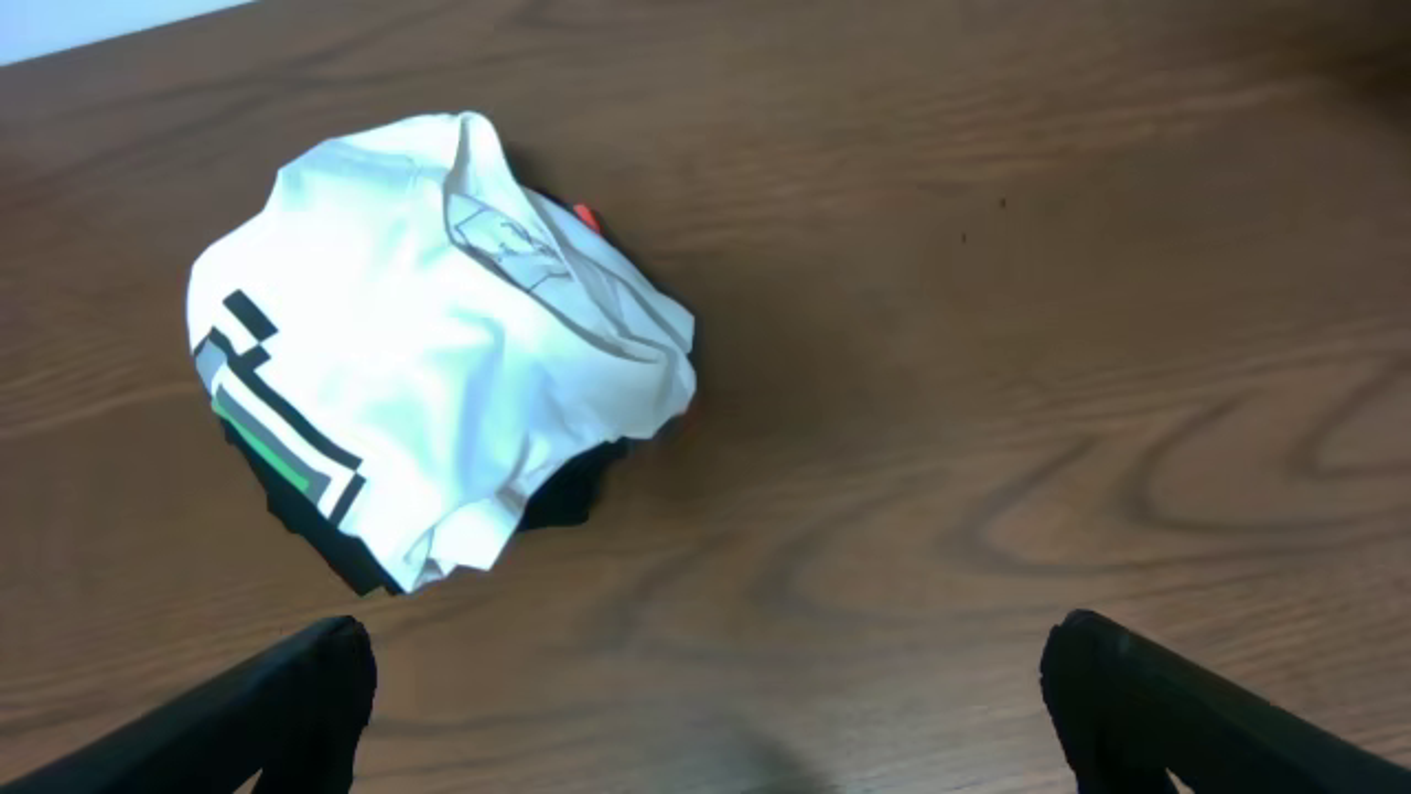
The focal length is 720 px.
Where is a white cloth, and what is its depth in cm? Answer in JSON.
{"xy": [477, 349], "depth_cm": 32.1}
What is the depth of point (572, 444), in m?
0.326
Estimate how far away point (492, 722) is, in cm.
38.7
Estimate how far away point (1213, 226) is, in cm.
44.7
